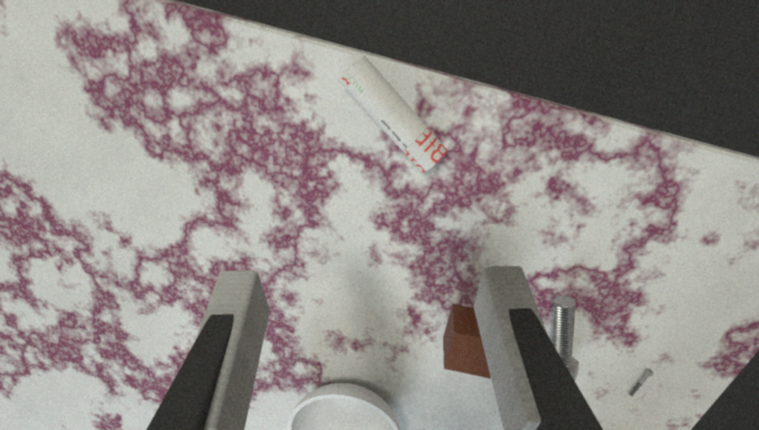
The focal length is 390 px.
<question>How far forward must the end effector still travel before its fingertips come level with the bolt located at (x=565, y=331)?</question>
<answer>The bolt located at (x=565, y=331) is 5.6 cm ahead.</answer>
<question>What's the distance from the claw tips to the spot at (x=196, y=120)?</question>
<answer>Approximately 17.6 cm.</answer>
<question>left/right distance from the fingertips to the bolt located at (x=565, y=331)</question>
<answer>Something like 11.7 cm to the right.</answer>
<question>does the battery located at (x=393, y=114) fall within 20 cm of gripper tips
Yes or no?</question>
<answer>Yes</answer>
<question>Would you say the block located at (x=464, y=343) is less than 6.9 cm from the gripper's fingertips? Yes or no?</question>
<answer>No</answer>
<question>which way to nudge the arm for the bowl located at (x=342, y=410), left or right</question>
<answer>Confirmed: left.</answer>
